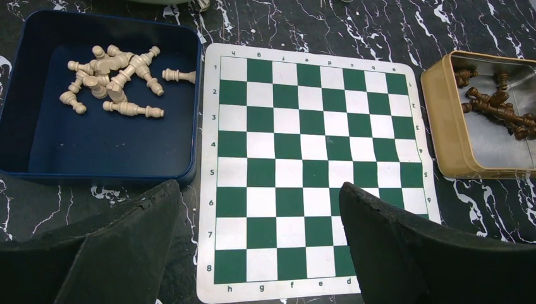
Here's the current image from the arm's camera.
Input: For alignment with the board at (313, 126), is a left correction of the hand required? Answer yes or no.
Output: no
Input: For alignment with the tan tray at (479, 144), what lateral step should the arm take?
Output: right by 34.6 centimetres
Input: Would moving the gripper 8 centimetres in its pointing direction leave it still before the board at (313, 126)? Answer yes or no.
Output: yes
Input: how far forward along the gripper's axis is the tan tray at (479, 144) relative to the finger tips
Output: approx. 20.6 centimetres
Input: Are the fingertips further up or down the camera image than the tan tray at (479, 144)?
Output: down
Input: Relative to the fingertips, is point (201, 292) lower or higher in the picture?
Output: lower
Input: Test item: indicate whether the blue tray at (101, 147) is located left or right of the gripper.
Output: left
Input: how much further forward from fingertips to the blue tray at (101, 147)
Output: approx. 12.9 centimetres
